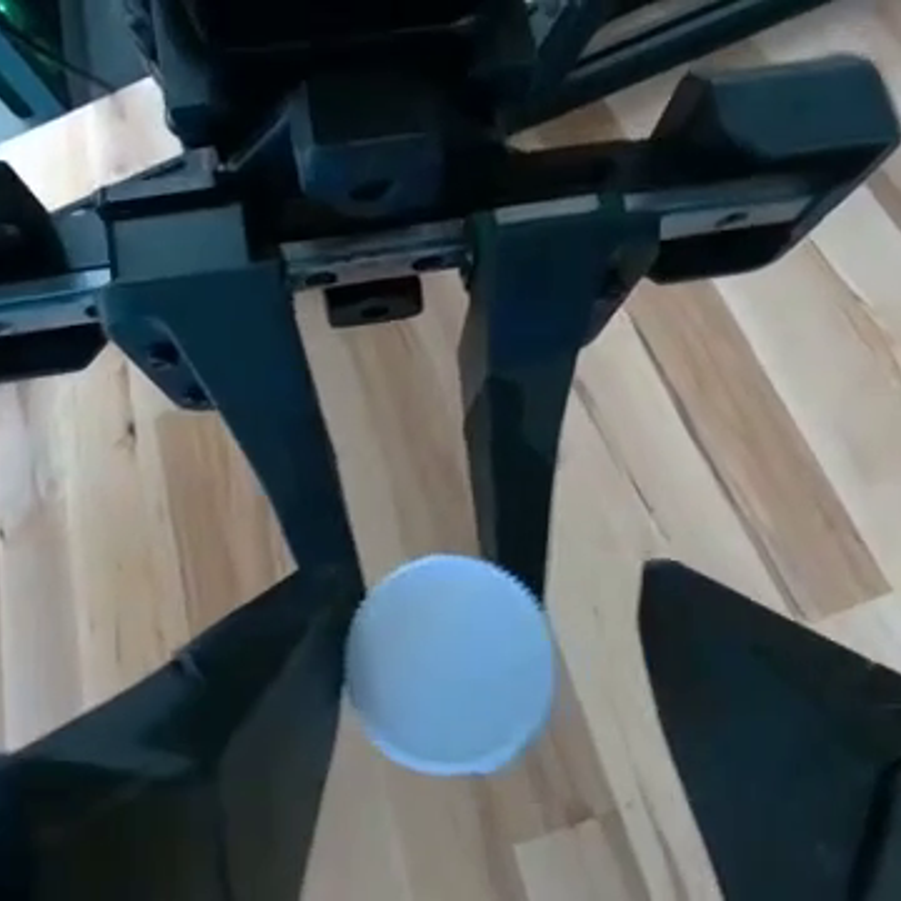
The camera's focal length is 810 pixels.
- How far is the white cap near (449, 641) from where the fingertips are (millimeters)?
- 12 millimeters
